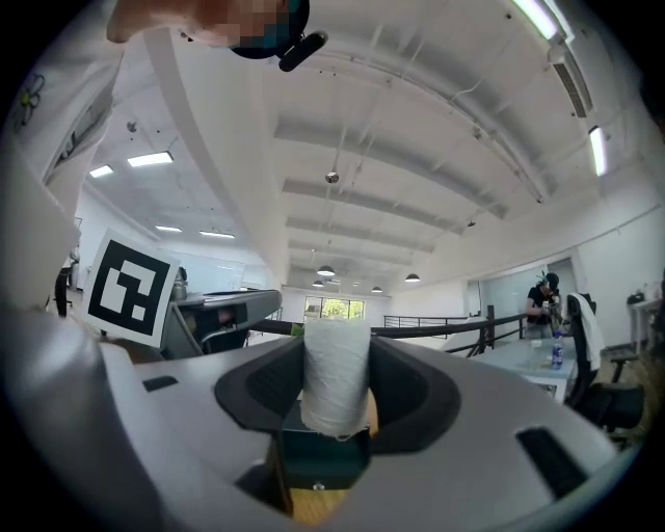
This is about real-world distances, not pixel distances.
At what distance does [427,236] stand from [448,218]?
3.736ft

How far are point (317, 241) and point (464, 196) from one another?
189.11 inches

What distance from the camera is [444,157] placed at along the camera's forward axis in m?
2.110

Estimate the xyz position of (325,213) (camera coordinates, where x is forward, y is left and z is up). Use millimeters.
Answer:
(4374, 317, 1438)

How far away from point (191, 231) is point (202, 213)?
3.829 ft

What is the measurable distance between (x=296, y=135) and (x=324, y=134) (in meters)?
0.454

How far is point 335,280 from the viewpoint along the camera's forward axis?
7726 mm

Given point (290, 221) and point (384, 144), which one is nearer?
point (384, 144)

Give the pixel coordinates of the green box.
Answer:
(317, 457)

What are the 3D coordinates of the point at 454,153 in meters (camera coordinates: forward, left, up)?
(1.989, -2.026, 1.902)

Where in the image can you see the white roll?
[335, 375]

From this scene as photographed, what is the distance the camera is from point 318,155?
8.497 feet

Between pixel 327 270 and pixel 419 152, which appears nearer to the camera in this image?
pixel 419 152

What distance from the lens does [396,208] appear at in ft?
12.691

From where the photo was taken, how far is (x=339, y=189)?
347.3 centimetres

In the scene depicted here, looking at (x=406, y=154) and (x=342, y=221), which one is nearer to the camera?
(x=406, y=154)

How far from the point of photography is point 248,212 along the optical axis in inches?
83.88

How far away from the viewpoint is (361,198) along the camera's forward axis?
370.2 centimetres

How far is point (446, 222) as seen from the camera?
4132 mm
